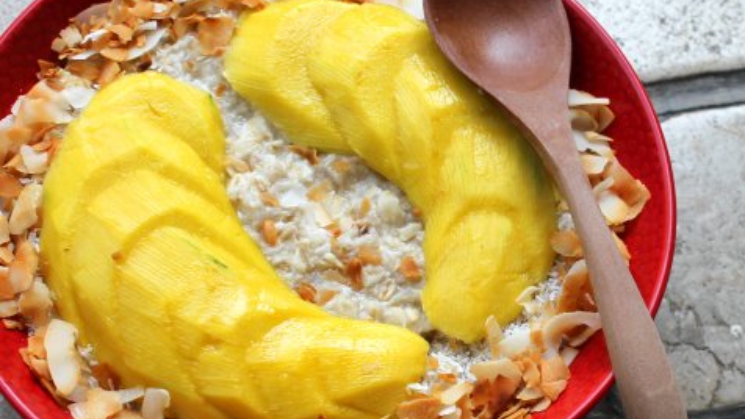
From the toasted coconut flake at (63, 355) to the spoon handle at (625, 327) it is six inches.
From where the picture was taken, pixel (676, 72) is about twenty-four inches away.
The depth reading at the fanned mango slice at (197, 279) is nineteen inches.
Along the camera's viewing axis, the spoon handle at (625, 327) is nineteen inches out.
